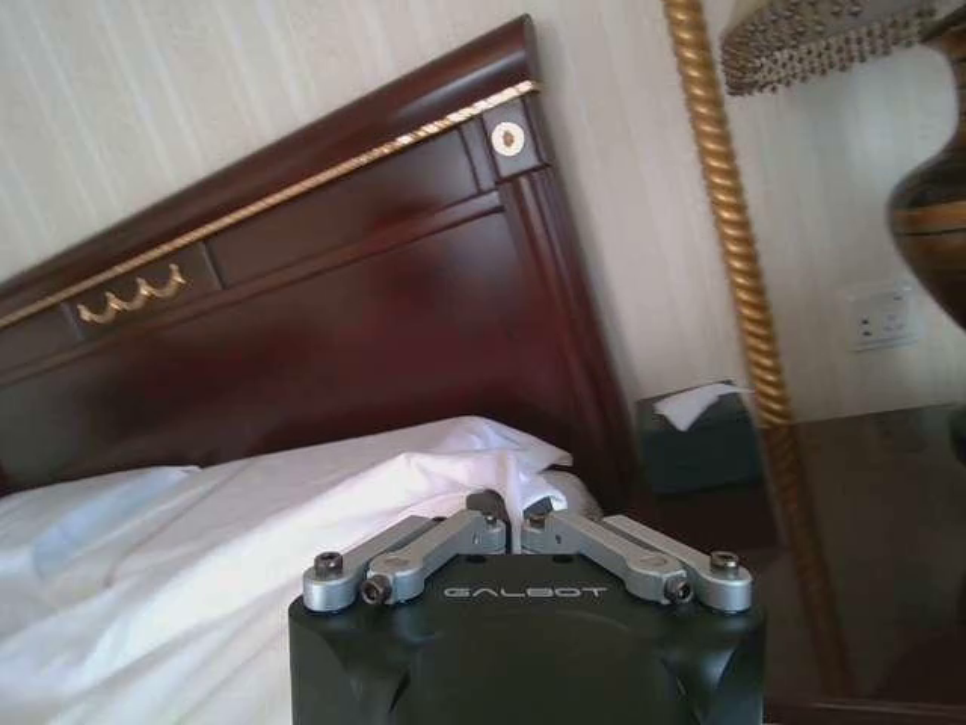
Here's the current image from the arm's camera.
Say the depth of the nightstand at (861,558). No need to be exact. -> about 56 centimeters
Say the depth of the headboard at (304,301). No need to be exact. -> about 107 centimeters
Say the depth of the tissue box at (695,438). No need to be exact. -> about 68 centimeters
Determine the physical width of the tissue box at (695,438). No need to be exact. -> about 13 centimeters
